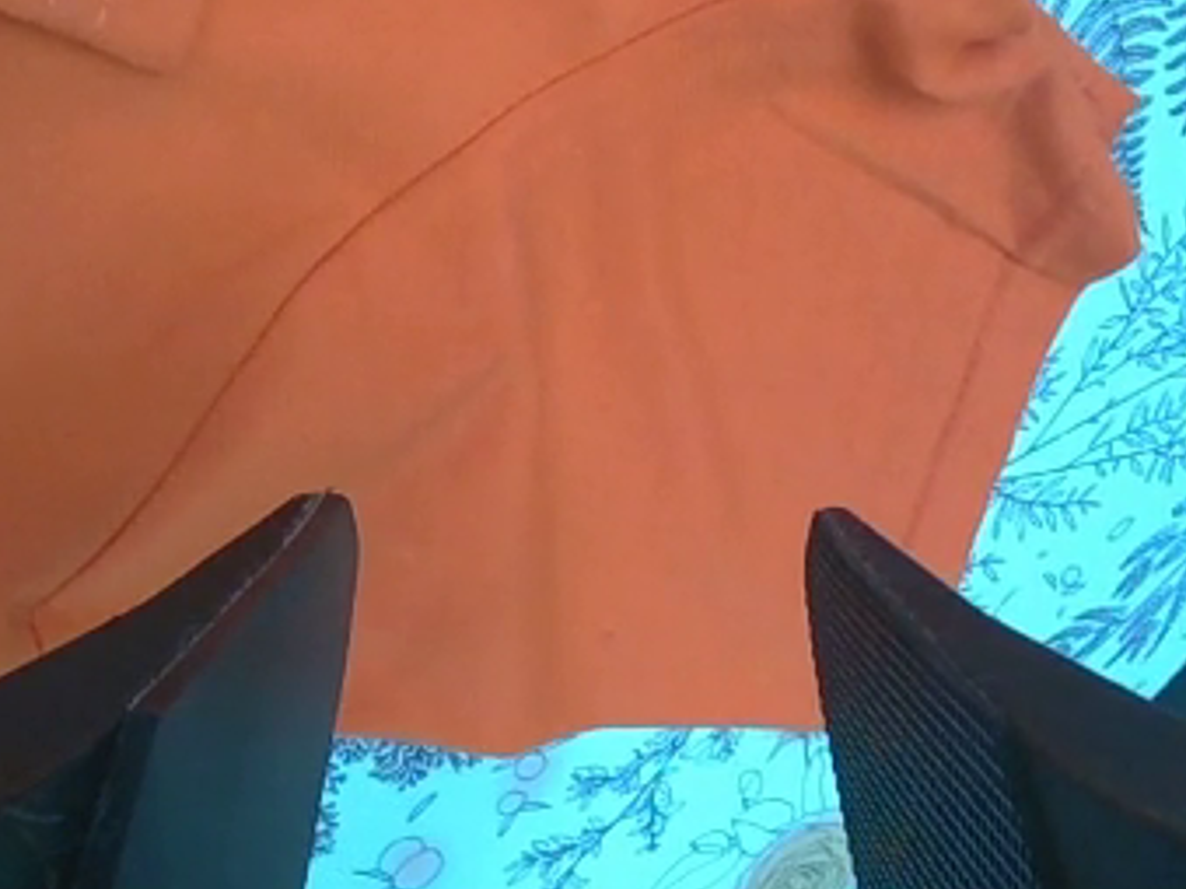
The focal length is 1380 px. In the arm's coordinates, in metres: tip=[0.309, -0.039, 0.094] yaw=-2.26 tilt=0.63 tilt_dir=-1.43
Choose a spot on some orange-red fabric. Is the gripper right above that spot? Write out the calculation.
Orange-red fabric: pixel (169, 19)
Spot straight below the gripper: (348, 288)
Gap right in the image ≈ -0.022 m
Gap up in the image ≈ 0.044 m
Image right, in the arm's axes = (cos(yaw), sin(yaw)) = (cos(-2.26), sin(-2.26)) = (-0.636, -0.772)
Image up, in the arm's axes = (-sin(yaw), cos(yaw)) = (0.772, -0.636)
Move = gap right × image right + gap up × image up = -0.022 × (-0.636, -0.772) + 0.044 × (0.772, -0.636) = (0.048, -0.011) m
Target = tip + move = (0.309, -0.039) + (0.048, -0.011) = (0.357, -0.050) m
Length of the move = √(0.048² + (-0.011)²) = 0.049 m
Lined up (within 0.02 m)? 0.049 ≥ 0.02, so no
